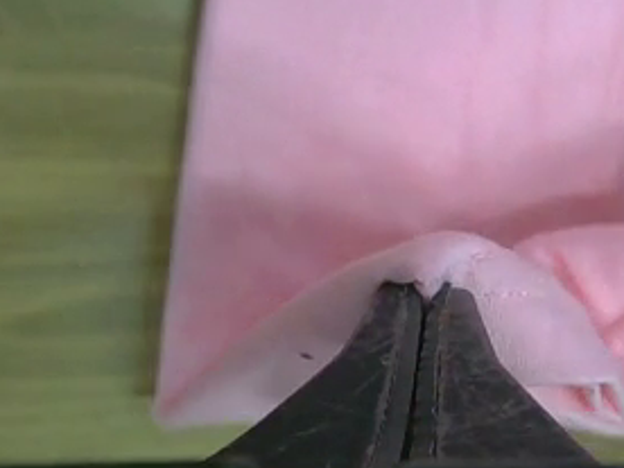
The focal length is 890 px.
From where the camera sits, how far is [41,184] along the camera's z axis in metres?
0.194

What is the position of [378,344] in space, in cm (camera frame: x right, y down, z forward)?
(0.9, 1.4, 11.4)

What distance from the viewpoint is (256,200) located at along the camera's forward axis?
0.682 ft

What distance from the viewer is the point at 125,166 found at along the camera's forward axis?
0.199 metres

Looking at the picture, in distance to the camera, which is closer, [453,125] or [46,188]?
[46,188]

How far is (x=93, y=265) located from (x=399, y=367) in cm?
11.4

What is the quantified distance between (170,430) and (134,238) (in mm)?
50

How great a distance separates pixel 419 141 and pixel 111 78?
73mm

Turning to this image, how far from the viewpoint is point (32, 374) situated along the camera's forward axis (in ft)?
0.678

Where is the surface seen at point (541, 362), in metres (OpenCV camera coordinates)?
(0.046, 0.026, 0.174)

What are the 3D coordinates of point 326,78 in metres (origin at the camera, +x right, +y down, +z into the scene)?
(0.004, -0.036, 0.205)

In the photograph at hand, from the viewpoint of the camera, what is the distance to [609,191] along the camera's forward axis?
0.240m

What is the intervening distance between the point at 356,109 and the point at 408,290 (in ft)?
0.259

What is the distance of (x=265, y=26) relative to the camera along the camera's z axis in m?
0.197

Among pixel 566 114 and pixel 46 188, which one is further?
pixel 566 114

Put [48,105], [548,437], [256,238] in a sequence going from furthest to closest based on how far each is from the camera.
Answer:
[256,238]
[48,105]
[548,437]

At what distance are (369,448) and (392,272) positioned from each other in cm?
7.6

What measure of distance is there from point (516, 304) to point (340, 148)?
6.4cm

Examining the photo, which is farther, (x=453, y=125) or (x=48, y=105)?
(x=453, y=125)

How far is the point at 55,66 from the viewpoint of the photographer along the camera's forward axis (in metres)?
0.188

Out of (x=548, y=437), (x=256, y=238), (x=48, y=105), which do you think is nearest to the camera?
(x=548, y=437)

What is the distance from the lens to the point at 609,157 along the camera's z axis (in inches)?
9.36

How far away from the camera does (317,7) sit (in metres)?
0.199
